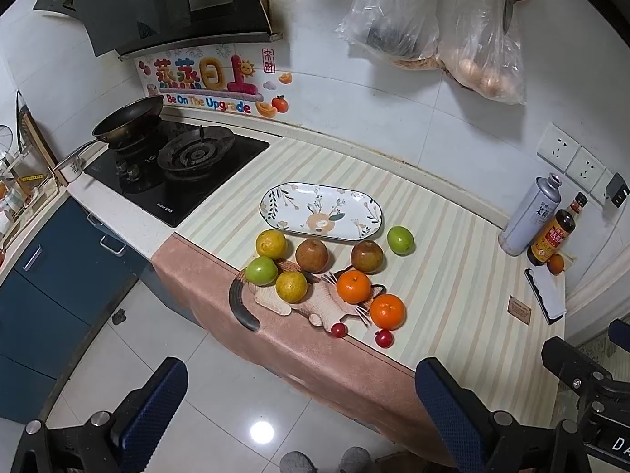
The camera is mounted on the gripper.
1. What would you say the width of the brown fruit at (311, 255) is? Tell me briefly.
About 2.4in across.
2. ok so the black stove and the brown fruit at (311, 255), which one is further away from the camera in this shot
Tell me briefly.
the black stove
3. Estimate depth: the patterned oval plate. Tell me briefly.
25.1in.
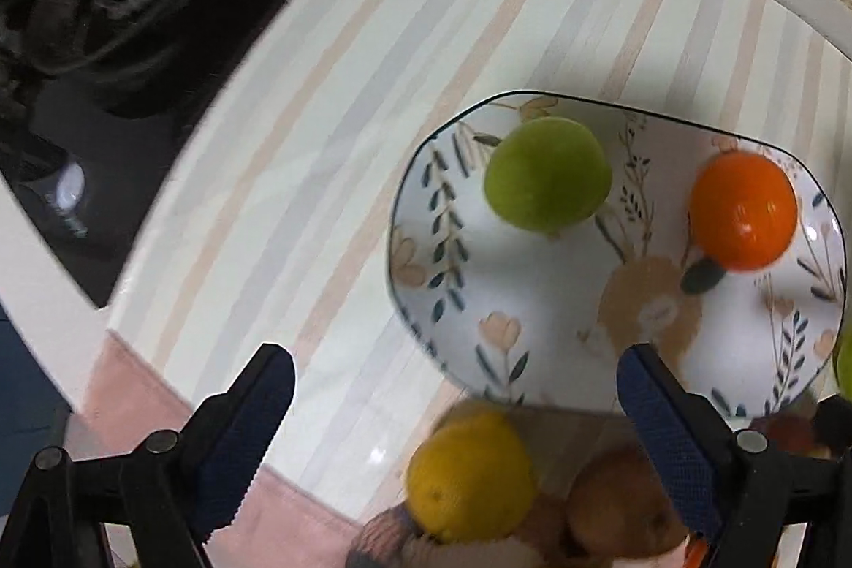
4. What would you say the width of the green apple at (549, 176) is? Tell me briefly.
About 2.3in across.
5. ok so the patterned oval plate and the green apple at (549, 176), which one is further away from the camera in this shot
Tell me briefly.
the patterned oval plate
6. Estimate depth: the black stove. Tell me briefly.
10.1in.
